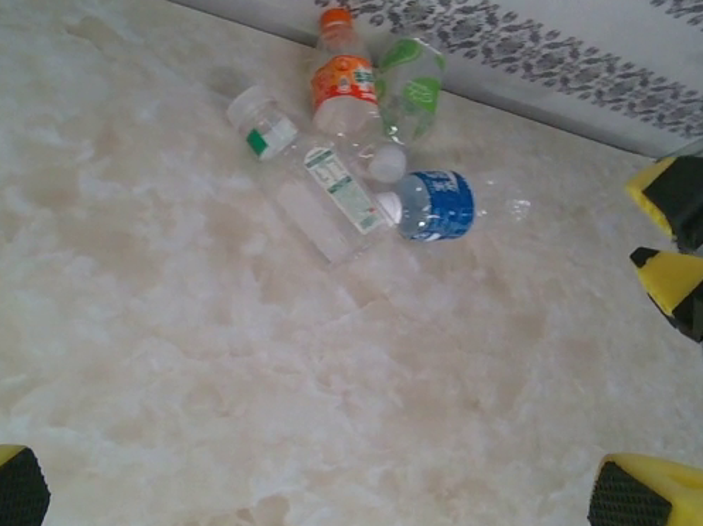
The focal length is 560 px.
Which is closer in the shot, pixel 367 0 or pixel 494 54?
pixel 367 0

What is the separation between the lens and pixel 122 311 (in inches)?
14.91

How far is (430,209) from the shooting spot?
48.4cm

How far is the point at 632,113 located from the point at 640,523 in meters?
0.767

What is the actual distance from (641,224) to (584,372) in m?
0.256

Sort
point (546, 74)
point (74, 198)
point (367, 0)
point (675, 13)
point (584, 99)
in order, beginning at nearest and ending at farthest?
point (74, 198) → point (367, 0) → point (675, 13) → point (546, 74) → point (584, 99)

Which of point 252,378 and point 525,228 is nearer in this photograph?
point 252,378

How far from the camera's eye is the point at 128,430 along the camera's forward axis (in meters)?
0.356

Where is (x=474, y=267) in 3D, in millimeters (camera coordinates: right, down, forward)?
(122, 5, 566)

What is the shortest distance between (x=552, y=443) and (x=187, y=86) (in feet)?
1.537

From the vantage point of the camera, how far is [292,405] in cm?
42.1

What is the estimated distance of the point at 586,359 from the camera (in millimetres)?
605

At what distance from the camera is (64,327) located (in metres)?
0.356

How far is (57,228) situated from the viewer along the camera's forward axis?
1.226ft

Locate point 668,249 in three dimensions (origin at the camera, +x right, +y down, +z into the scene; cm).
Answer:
(41.4, -1.7, 75.6)

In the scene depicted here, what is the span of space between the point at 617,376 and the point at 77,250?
0.556 m

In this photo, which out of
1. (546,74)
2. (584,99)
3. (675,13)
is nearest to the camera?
(675,13)

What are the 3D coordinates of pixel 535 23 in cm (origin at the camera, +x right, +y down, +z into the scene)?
(18.3, -24.0, 57.2)

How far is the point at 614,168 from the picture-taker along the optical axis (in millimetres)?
754

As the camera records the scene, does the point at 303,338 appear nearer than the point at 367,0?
Yes

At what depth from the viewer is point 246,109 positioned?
445 mm

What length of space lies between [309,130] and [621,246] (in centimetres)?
43.4

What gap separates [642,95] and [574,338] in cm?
32.2
